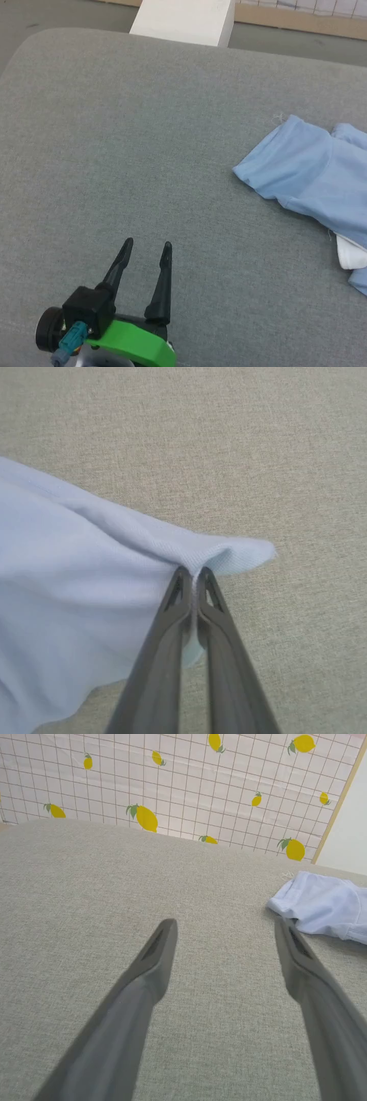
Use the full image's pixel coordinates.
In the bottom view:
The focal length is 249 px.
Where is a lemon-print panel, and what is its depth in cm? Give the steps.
Location: (180, 790)
Opposite edges: (1, 798), (339, 798)
Size in the image = 339 - 1 = 338 px
Actual size ~ 124.4 cm
Distance from the camera = focal length * actual size / size in the image = 249 * 124.4 / 338 = 91.6 cm
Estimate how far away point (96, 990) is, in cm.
18.9
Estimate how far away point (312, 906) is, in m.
0.288
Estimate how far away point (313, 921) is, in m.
0.282
